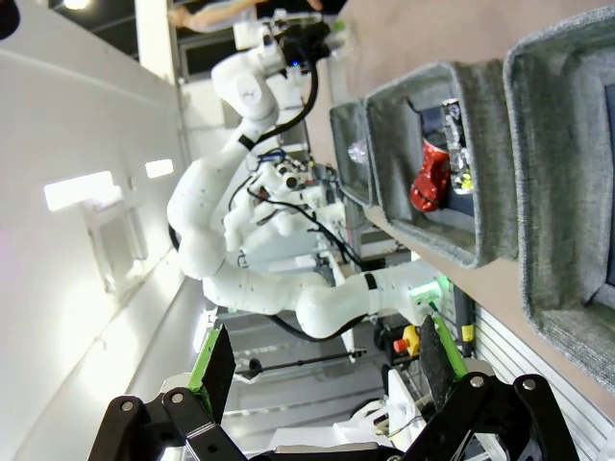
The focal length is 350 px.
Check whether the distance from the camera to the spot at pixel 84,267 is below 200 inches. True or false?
True.
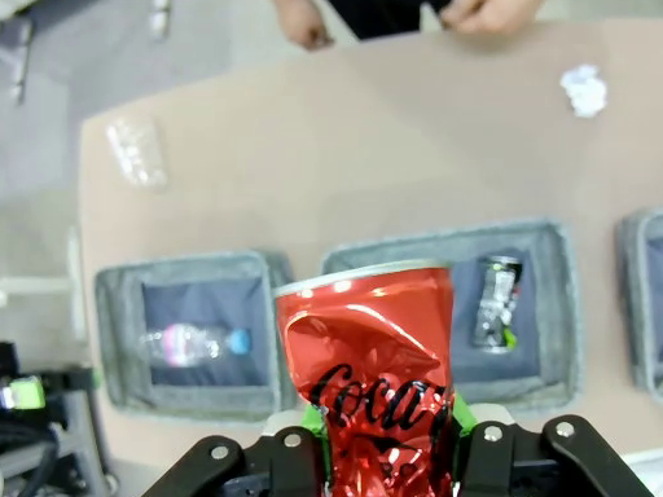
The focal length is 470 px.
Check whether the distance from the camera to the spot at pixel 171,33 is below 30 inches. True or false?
False.
